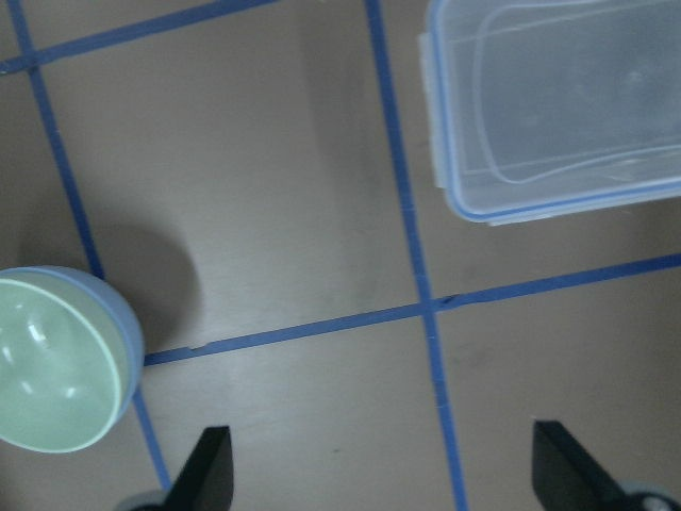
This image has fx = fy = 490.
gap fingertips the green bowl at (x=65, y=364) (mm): 328
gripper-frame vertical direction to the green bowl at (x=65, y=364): down
